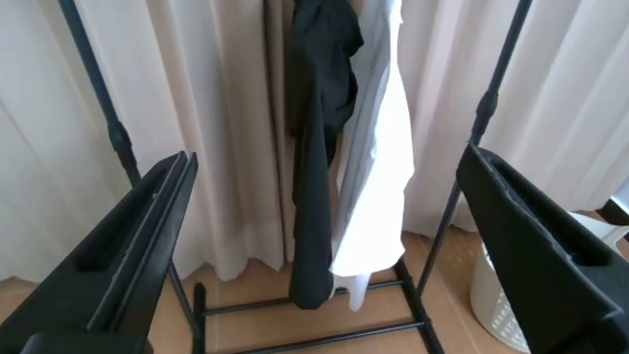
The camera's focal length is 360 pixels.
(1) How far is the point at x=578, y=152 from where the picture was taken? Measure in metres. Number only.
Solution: 1.135
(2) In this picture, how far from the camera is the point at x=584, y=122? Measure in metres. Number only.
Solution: 1.052
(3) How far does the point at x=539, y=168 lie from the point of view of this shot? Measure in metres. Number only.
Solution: 1.152
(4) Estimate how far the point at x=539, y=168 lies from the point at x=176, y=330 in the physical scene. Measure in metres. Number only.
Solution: 1.298
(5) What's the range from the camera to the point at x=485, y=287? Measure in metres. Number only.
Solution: 1.176
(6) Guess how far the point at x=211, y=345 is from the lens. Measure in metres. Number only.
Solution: 1.170
